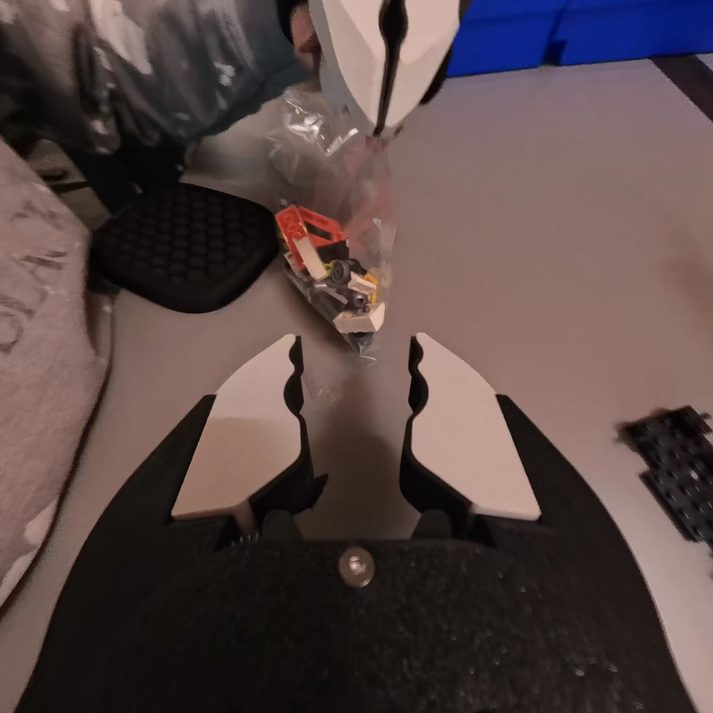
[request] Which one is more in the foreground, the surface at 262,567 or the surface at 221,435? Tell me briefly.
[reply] I'd say the surface at 262,567.
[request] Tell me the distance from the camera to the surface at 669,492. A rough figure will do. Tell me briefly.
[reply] 15 cm or so.
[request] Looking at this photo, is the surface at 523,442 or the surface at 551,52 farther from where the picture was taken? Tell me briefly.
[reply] The surface at 551,52 is further away.
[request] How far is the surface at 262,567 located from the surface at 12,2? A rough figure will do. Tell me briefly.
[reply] I'd say 38 cm.
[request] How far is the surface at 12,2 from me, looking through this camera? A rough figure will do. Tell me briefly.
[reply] I'd estimate 20 cm.
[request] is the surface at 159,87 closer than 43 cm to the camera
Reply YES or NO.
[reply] YES
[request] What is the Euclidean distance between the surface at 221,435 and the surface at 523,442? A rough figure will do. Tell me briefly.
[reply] It comes to 8 cm.
